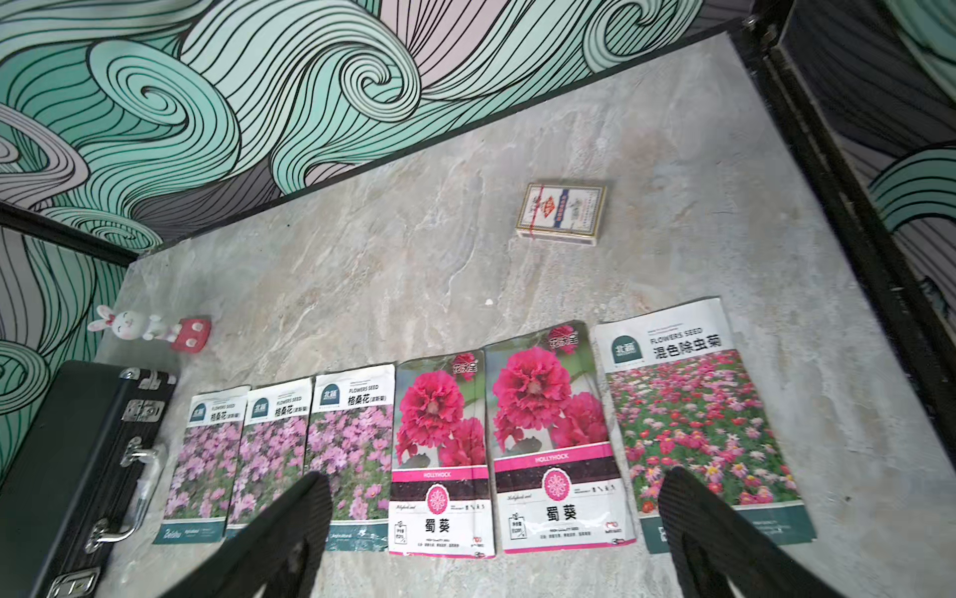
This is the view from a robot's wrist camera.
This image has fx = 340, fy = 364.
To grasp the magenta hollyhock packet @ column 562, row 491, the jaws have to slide right.
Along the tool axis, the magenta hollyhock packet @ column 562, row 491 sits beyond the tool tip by thirteen centimetres.
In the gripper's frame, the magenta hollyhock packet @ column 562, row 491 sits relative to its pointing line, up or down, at eighteen centimetres down.
